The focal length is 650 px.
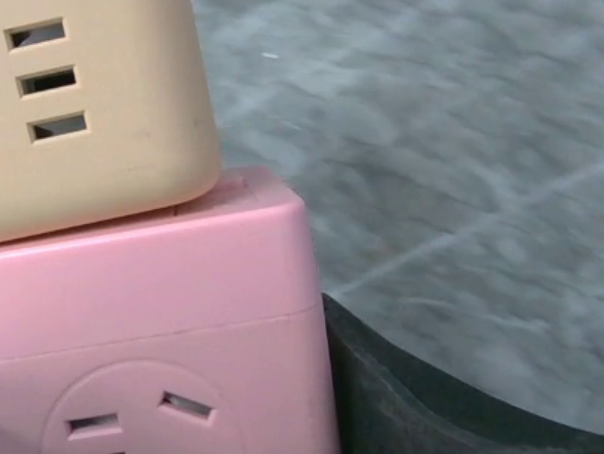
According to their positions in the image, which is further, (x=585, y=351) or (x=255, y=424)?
(x=585, y=351)

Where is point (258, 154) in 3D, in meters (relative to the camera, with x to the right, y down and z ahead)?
(-0.017, -0.028, 0.248)

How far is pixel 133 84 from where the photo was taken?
0.085 m

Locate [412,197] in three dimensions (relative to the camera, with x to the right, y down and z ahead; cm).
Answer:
(3.7, -1.0, 23.8)

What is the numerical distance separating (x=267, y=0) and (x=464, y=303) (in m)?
0.131

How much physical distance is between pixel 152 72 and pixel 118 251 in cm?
2.5

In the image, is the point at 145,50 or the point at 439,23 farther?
the point at 439,23

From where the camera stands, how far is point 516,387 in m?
0.233

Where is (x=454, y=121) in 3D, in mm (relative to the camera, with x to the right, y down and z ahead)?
(51, -36, 234)

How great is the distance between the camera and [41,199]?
0.084 meters

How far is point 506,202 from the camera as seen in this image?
0.232 meters

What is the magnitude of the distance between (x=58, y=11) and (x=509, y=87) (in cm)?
18.1

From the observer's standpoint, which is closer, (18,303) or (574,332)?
(18,303)

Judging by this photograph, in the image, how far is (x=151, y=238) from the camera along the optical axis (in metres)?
0.089

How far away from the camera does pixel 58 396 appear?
0.089 meters

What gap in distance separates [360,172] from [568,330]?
85 mm

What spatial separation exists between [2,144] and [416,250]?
0.176 metres

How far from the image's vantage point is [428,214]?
0.237 metres

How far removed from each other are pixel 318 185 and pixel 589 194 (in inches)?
3.45

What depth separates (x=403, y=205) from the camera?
238 millimetres

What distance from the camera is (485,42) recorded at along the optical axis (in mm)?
232
